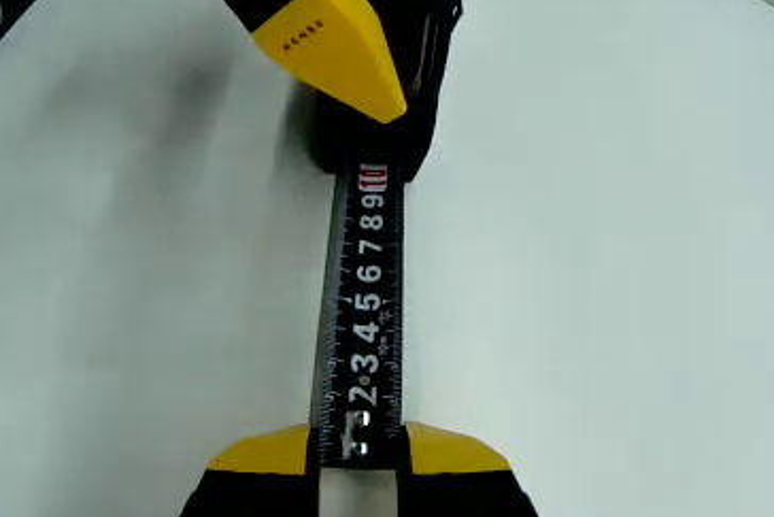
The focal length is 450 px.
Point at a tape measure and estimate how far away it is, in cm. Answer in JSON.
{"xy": [354, 413], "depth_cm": 11.3}
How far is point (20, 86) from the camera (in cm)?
21.0
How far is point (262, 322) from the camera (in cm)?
14.3
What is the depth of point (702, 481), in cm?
11.0
